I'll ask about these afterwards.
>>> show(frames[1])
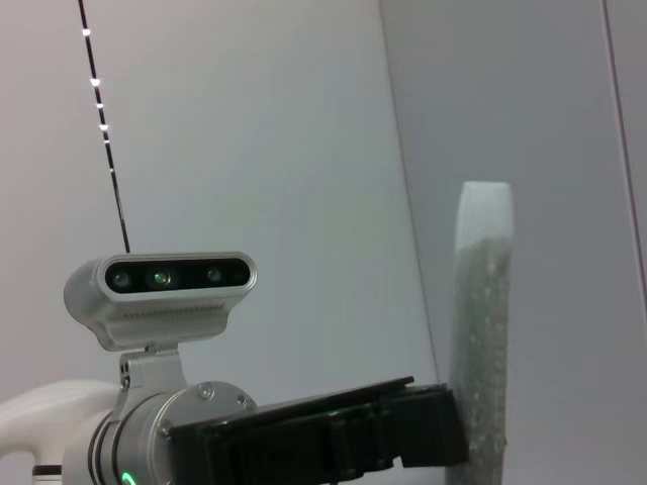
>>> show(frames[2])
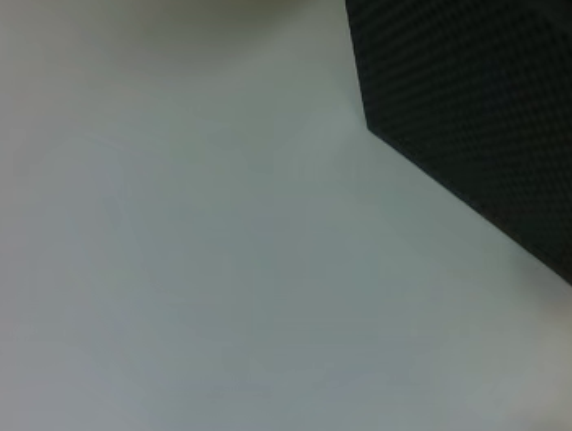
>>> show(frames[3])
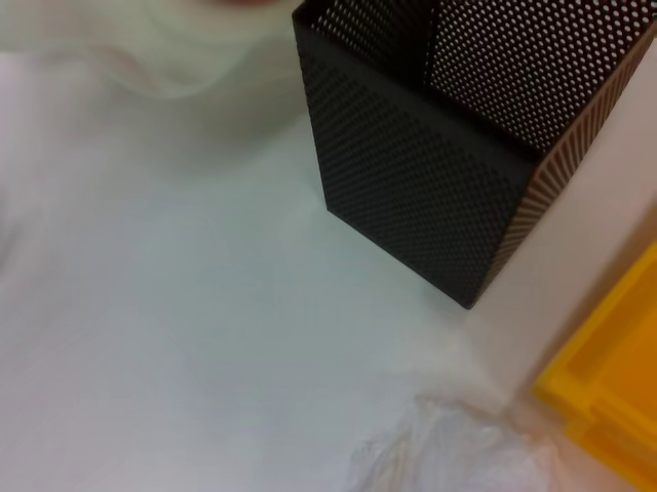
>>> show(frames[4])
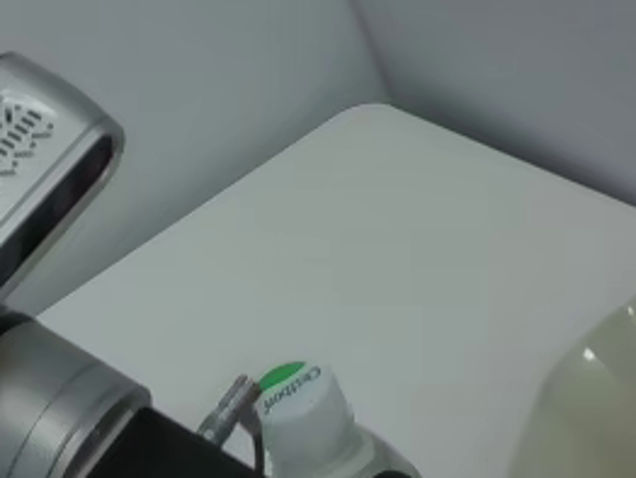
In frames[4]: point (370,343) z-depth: 78.5 cm
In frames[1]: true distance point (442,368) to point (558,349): 27.5 cm
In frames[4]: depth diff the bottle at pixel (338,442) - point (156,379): -35.0 cm
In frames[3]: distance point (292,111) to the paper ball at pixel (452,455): 15.6 cm
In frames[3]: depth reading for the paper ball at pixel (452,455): 21.5 cm
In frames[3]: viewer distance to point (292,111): 27.3 cm
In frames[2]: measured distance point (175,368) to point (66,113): 7.8 cm
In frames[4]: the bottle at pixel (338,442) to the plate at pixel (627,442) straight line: 18.9 cm
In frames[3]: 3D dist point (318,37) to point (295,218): 10.9 cm
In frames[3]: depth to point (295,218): 25.3 cm
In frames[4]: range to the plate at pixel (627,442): 62.4 cm
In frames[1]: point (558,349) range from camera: 55.5 cm
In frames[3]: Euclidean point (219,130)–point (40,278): 9.5 cm
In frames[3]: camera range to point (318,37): 15.3 cm
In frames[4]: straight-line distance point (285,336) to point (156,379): 7.8 cm
